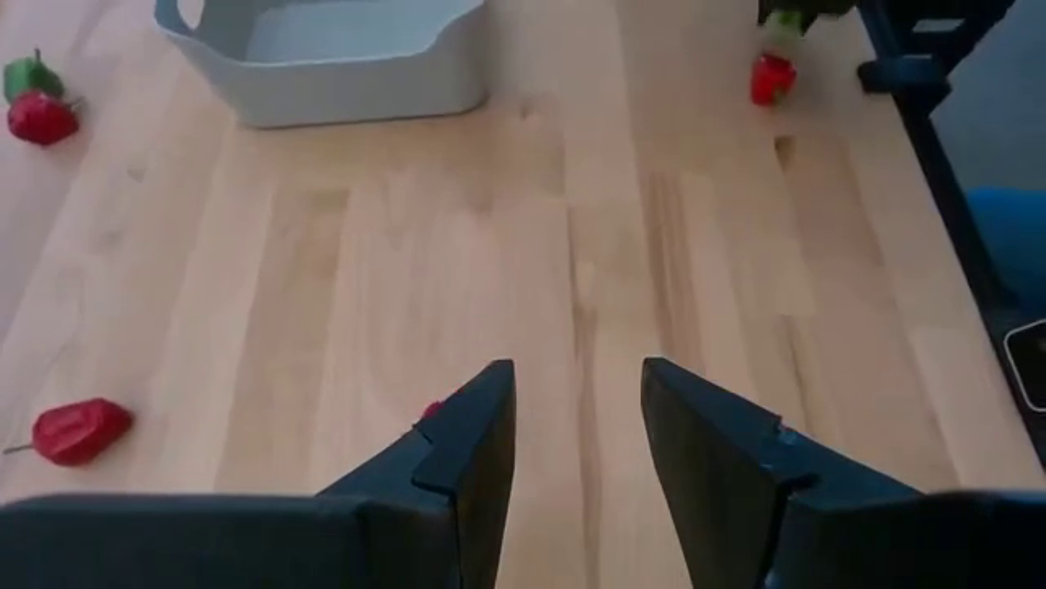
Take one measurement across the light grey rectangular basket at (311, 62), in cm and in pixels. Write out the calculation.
True size ≈ 17.1 cm
Edge pixels: (192, 63), (481, 63)
Size in the image = 481 − 192 = 289 px
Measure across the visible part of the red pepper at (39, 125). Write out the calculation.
True size ≈ 3.2 cm
Edge pixels: (32, 141), (53, 99)
Size in the image = √((53 − 32)² + (141 − 99)²) = 47 px
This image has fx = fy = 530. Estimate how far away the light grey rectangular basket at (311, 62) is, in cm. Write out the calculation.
Depth = focal length × true size ÷ size in the image = 530 × 17.1 ÷ 289 = 31.4 cm
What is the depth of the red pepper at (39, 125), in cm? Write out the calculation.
Depth = focal length × true size ÷ size in the image = 530 × 3.2 ÷ 47 = 36.1 cm
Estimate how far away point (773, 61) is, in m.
0.350
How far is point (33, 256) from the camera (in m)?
0.323
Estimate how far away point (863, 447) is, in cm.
26.7
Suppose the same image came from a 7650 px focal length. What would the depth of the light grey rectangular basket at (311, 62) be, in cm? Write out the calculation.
Depth = focal length × true size ÷ size in the image = 7650 × 17.1 ÷ 289 = 452.6 cm
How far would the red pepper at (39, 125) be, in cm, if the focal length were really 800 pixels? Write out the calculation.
Depth = focal length × true size ÷ size in the image = 800 × 3.2 ÷ 47 = 54.5 cm
